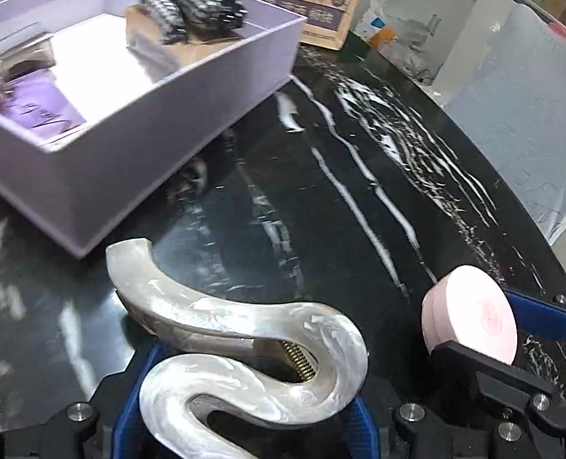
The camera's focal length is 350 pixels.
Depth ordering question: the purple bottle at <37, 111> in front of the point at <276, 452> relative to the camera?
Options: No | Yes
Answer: No
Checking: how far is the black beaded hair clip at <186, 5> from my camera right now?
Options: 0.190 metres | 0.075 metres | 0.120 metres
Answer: 0.190 metres
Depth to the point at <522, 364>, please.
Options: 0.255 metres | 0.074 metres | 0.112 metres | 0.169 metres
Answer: 0.169 metres
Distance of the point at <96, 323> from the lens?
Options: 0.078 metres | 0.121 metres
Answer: 0.121 metres
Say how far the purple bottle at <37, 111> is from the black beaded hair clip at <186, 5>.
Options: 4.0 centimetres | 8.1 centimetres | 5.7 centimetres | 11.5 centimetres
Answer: 11.5 centimetres
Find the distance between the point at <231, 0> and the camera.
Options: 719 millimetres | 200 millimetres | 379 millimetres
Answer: 200 millimetres
